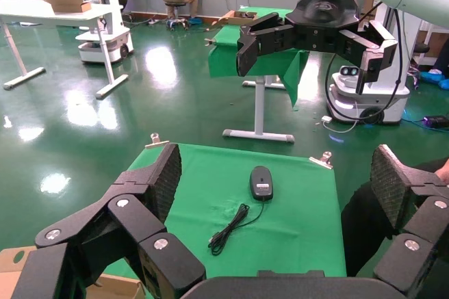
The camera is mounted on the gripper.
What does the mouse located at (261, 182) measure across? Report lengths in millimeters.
64 millimeters.
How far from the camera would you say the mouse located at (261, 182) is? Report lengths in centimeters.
85.1 centimeters.
